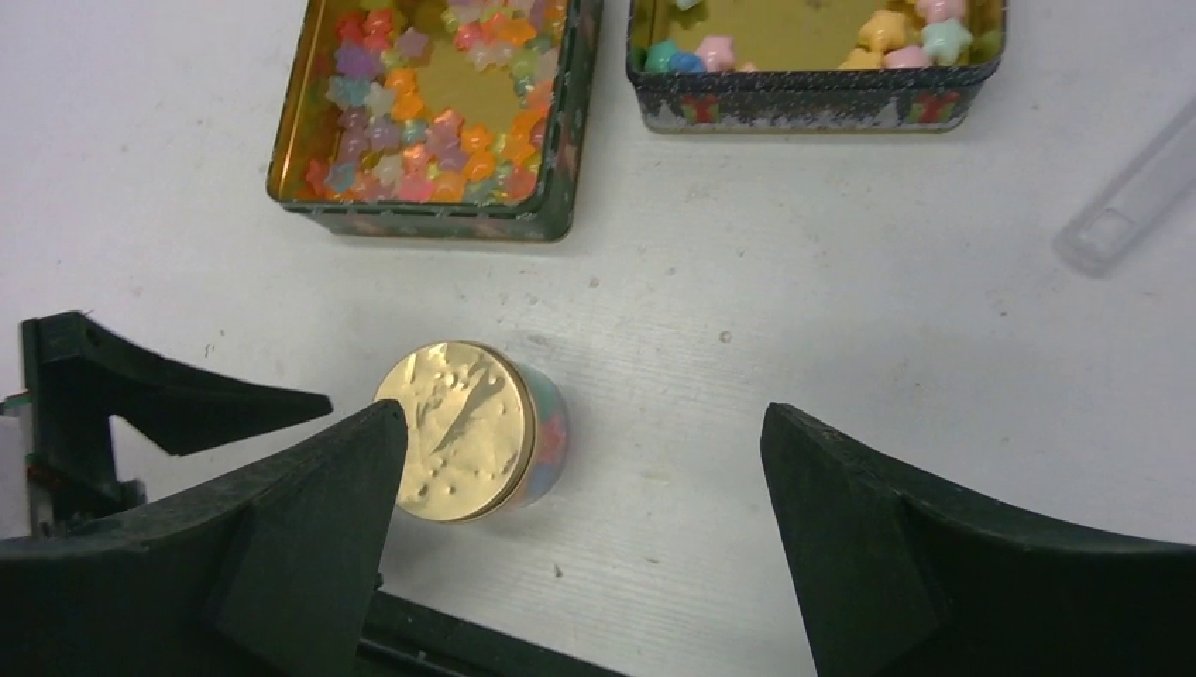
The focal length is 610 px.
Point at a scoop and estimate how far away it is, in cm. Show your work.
Pixel: (1129, 198)
Edge pixels: (1123, 172), (1165, 214)
Size in the image = √((1165 − 1123)² + (214 − 172)²) = 59 px
Physical size ≈ 2.6 cm
Depth = focal length × physical size / size in the image = 610 × 2.6 / 59 = 26.9 cm
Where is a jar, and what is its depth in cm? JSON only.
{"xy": [546, 435], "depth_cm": 29.1}
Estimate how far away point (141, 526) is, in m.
0.074
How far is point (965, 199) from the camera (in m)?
0.302
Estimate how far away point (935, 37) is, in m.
0.302
